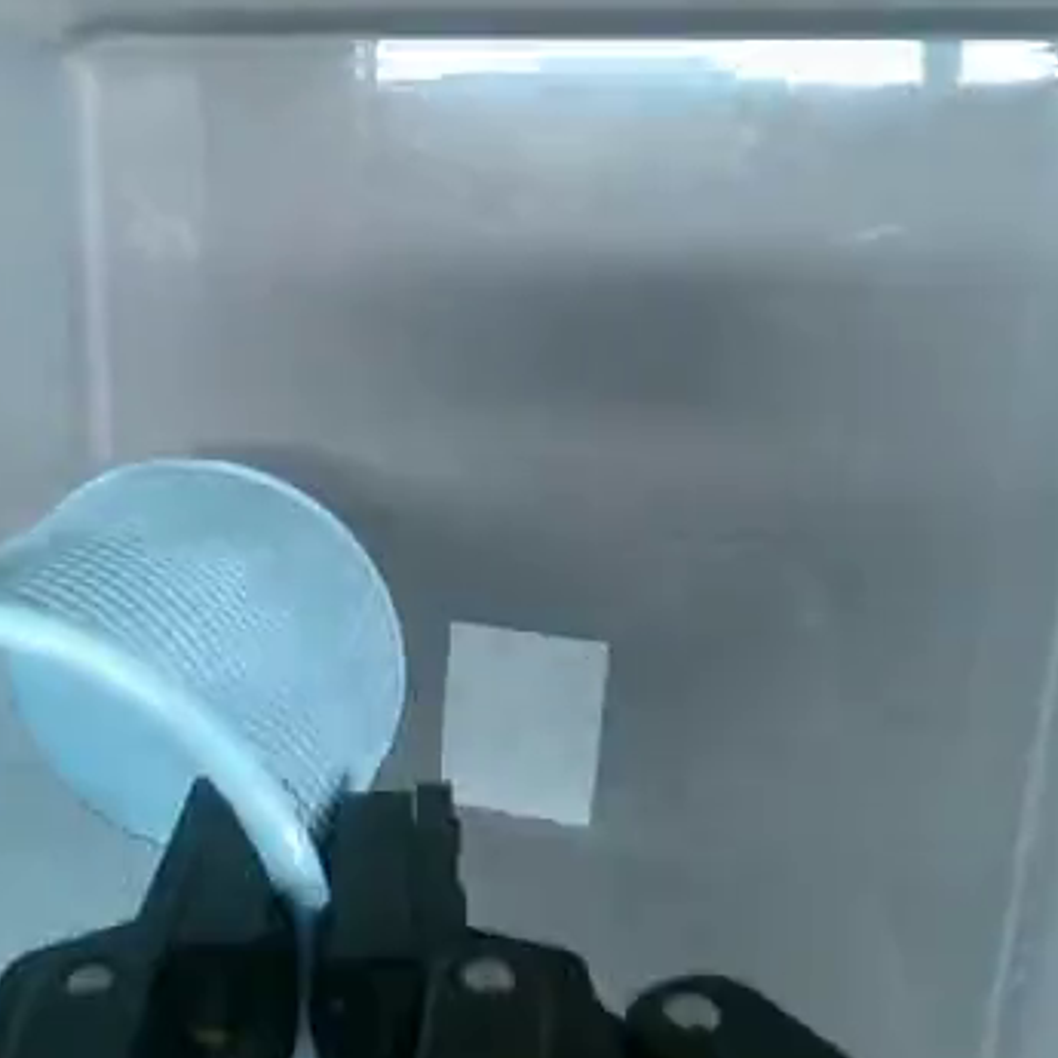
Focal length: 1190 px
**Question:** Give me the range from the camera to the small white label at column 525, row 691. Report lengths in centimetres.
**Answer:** 26.8 cm

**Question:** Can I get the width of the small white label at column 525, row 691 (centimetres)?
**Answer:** 3.5 cm

